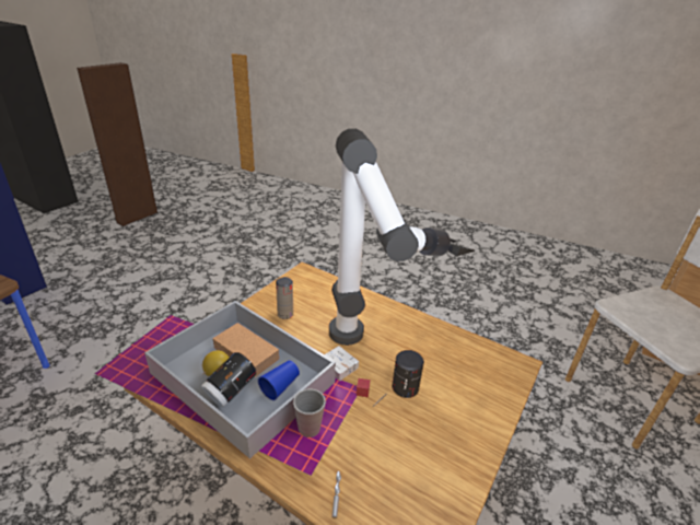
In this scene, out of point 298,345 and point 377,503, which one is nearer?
point 377,503

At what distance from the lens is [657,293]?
1999mm

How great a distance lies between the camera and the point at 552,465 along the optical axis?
5.804 ft

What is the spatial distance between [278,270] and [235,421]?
178.1cm

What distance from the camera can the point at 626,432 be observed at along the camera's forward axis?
1918 mm

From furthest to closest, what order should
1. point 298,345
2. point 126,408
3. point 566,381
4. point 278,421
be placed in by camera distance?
point 566,381, point 126,408, point 298,345, point 278,421

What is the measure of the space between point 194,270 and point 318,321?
1.615m

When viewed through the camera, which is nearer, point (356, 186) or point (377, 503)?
point (377, 503)

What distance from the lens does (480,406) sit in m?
1.178

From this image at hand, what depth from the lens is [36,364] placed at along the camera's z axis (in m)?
2.083

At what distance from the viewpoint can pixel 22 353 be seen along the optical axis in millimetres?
2137

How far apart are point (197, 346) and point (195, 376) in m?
0.121

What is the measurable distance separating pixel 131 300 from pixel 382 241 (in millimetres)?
1939

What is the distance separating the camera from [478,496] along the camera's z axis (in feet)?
3.184

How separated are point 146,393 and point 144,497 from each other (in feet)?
2.224

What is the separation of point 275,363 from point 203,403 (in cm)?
25.1

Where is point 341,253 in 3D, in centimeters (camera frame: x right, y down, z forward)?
(-2.2, -2.5, 121.2)

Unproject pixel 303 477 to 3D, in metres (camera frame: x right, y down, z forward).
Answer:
(-0.102, 0.471, 0.988)

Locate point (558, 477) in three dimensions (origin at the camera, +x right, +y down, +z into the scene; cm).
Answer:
(79.8, 82.3, 172.7)

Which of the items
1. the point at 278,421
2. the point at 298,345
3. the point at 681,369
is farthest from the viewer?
the point at 681,369

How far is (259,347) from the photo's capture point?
1263 mm

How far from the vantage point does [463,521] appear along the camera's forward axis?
0.924 m

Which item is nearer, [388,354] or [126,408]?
[388,354]
